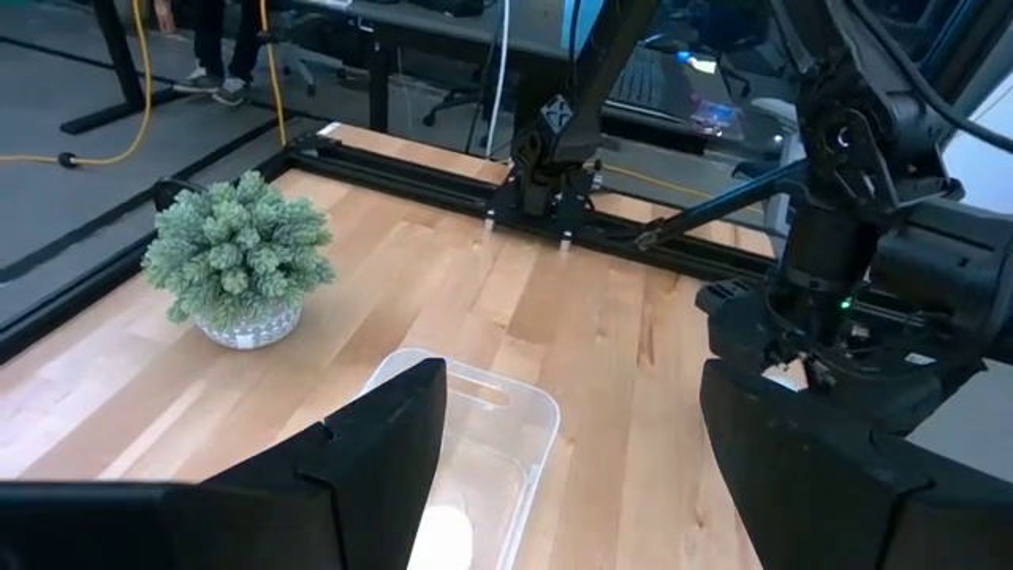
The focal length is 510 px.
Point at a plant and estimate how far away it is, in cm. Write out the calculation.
Pixel: (233, 258)
Edge pixels: (218, 184), (256, 318)
Apparent span = sqrt((256 - 218)^2 + (318 - 184)^2) = 139 px
True span ≈ 12.2 cm
Depth = focal length * true span / apparent span = 510 * 12.2 / 139 = 44.8 cm
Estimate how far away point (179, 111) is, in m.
2.887
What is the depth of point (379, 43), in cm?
103.7
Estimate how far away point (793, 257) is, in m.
0.373
